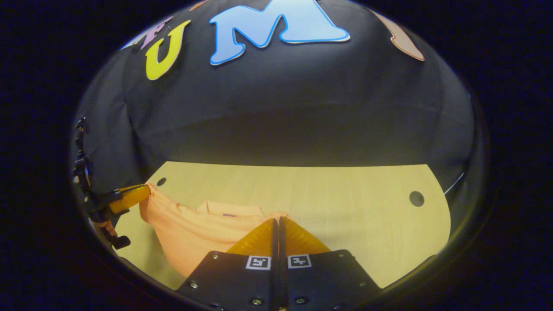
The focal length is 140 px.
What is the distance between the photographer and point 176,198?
0.35 metres

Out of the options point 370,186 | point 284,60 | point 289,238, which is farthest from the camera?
point 370,186

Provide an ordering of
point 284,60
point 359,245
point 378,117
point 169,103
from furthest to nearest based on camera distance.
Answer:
point 169,103, point 378,117, point 284,60, point 359,245

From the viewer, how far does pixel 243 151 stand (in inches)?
16.37

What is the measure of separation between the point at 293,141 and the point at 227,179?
23.4 centimetres

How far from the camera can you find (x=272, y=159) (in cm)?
41.2

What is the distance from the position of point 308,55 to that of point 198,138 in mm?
435

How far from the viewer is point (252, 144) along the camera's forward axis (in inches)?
15.43

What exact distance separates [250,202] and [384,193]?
0.33 meters

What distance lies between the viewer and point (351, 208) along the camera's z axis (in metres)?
0.25

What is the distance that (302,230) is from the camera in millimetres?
109

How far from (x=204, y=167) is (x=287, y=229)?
1.521 ft

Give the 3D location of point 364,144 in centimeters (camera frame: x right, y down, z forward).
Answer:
(23.0, -4.2, 31.3)

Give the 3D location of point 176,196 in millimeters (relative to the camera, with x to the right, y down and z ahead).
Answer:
(-333, 140, 355)

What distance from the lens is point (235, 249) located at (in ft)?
0.25

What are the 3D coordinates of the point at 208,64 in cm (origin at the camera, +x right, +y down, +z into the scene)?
(-19.1, -29.8, 26.1)

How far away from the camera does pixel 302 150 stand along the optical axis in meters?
0.37

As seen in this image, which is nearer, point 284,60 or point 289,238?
point 289,238

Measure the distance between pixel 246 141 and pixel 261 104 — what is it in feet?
0.44

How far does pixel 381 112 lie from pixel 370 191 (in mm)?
220

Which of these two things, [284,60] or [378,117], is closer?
[284,60]

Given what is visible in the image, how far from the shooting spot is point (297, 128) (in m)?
0.33

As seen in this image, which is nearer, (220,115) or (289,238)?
(289,238)
